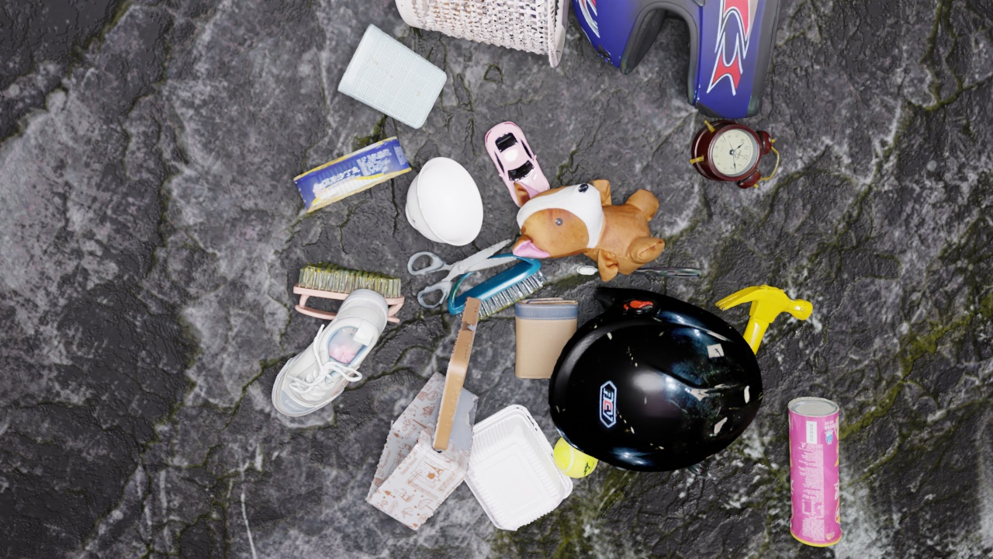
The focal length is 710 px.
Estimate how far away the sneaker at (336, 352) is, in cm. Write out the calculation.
Opposite edges: (384, 298), (280, 412)
Physical span parallel to the image plane ~ 20.7 cm
Span in pixels = sqrt((384 - 280)**2 + (412 - 298)**2) = 154 px
Distance from the camera = focal length * physical span / span in pixels = 710 * 20.7 / 154 = 95.4 cm
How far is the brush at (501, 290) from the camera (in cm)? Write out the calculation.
Opposite edges: (448, 310), (538, 260)
Physical span parallel to the image plane ~ 14.2 cm
Span in pixels = sqrt((538 - 448)**2 + (310 - 260)**2) = 103 px
Distance from the camera = focal length * physical span / span in pixels = 710 * 14.2 / 103 = 97.9 cm
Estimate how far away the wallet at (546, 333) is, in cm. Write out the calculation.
Opposite edges: (546, 297), (546, 379)
Physical span parallel to the image plane ~ 11.6 cm
Span in pixels = 379 - 297 = 82 px
Distance from the camera = focal length * physical span / span in pixels = 710 * 11.6 / 82 = 100.4 cm
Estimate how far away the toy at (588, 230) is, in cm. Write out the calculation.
Opposite edges: (513, 246), (664, 246)
Physical span parallel to the image plane ~ 19.6 cm
Span in pixels = 664 - 513 = 151 px
Distance from the camera = focal length * physical span / span in pixels = 710 * 19.6 / 151 = 92.2 cm
